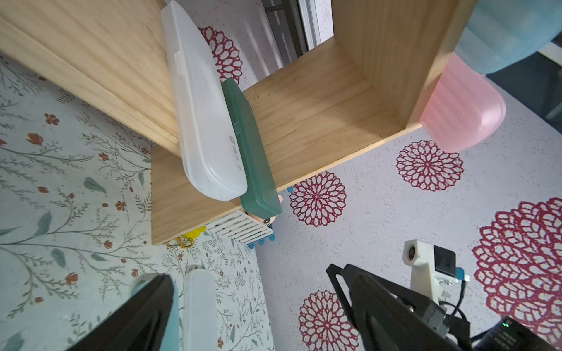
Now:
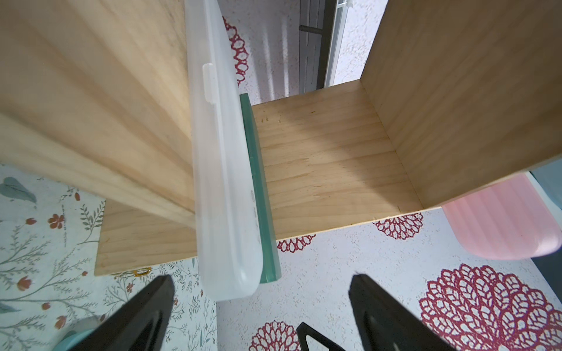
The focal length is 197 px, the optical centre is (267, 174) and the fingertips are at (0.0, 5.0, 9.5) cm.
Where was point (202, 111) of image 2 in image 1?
[177, 81]
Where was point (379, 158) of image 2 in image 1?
[358, 98]
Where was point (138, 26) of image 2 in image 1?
[124, 36]
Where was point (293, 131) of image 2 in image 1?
[281, 99]
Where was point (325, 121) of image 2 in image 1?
[306, 82]
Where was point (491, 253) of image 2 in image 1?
[461, 141]
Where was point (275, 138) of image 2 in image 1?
[266, 109]
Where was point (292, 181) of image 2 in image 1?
[284, 139]
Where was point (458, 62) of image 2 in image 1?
out of view
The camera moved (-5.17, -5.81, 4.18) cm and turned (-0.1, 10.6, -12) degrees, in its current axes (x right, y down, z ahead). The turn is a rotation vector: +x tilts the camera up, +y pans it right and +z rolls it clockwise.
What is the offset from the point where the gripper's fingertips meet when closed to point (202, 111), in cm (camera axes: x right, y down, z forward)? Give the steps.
Same point in image 1: (177, 81)
Lens distortion: small, but non-square pixels can throw off triangulation
Depth: about 10.2 cm
Right of the camera: about -3.3 cm
Down from the camera: about -3.0 cm
Offset = (right, down, depth) - fingertips = (-3.3, -3.0, 10.2) - (0.0, 5.0, 9.5) = (-3.3, -8.0, 0.7) cm
Would closing now pinch that exact spot? no
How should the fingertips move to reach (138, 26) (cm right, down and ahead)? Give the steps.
Same point in image 1: (124, 36)
Lens distortion: small, but non-square pixels can throw off triangulation
Depth: about 8.3 cm
Right of the camera: about -5.5 cm
Down from the camera: about -5.9 cm
Offset = (right, down, depth) - fingertips = (-5.5, -5.9, 8.3) - (0.0, 5.0, 9.5) = (-5.5, -10.9, -1.2) cm
Would closing now pinch that exact spot? no
